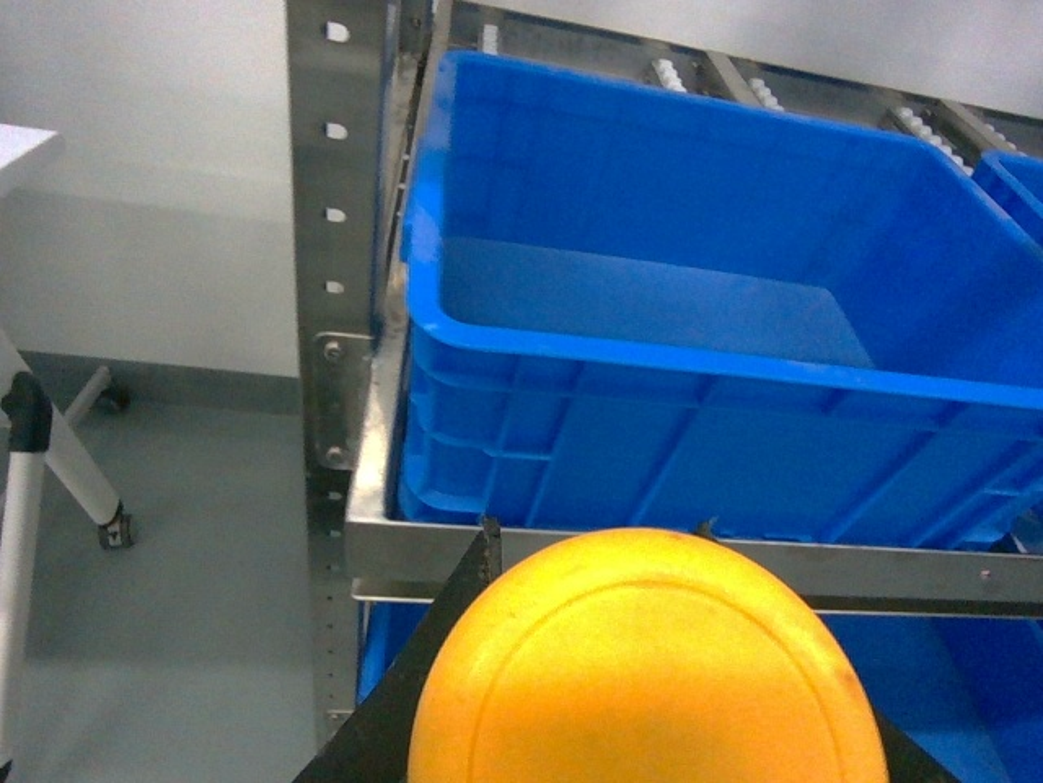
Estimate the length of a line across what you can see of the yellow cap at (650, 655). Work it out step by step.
True span: about 4.0 cm
Edge pixels: (439, 655), (844, 655)
Apparent span = 844 - 439 = 405 px
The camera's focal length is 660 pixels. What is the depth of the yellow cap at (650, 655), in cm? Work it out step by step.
Distance = focal length * true span / apparent span = 660 * 4.0 / 405 = 6.5 cm
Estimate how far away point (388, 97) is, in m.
0.373
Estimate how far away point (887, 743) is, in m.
0.067
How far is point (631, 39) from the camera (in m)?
1.032
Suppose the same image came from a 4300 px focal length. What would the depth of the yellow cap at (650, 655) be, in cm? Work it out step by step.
Distance = focal length * true span / apparent span = 4300 * 4.0 / 405 = 42.5 cm
